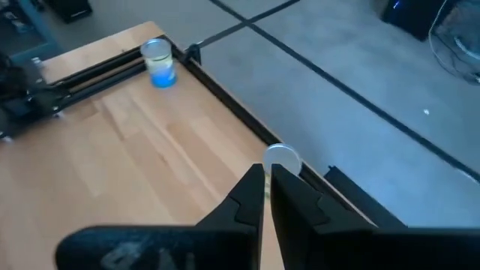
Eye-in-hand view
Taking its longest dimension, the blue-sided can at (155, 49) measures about 11.3 centimetres.
